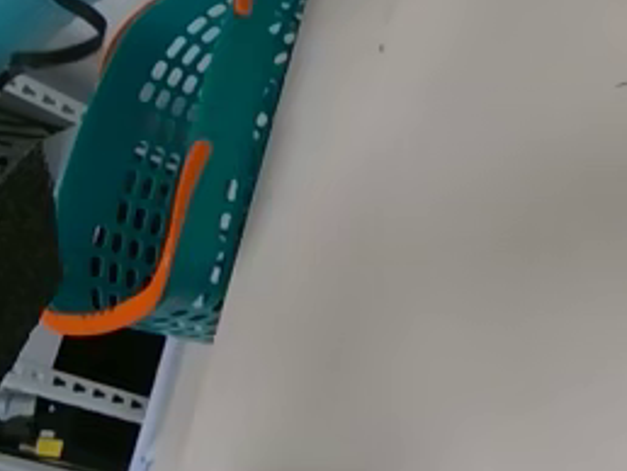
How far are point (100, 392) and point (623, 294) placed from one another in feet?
3.553

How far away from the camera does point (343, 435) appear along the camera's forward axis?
602 mm

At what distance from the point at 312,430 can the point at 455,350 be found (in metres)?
0.129

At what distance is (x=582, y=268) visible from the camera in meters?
0.496

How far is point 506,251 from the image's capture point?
0.546 m

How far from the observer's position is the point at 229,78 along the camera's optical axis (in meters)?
0.804

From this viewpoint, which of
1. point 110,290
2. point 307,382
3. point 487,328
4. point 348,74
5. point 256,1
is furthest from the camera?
point 110,290

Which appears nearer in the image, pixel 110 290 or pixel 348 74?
pixel 348 74

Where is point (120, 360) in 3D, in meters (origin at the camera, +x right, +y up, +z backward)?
(-0.282, -0.184, -1.474)

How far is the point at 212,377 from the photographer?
2.448ft

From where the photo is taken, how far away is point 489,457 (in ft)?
1.645

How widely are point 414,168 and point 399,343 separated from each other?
0.408ft

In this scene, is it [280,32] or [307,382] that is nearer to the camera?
[307,382]

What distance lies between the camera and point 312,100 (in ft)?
2.572

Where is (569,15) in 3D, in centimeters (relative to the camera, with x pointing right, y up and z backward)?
(15.9, 13.7, -57.4)

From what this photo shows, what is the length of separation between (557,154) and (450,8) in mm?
187

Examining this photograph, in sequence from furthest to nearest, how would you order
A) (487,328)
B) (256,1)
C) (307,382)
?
(256,1), (307,382), (487,328)

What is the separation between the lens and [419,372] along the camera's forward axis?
568mm

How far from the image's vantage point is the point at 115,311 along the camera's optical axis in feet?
2.630

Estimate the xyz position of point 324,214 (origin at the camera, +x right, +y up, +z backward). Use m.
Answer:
(0.009, 0.016, -0.711)

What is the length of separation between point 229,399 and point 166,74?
464 mm

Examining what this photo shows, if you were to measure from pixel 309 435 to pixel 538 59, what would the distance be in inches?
11.10

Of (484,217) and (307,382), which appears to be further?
(307,382)
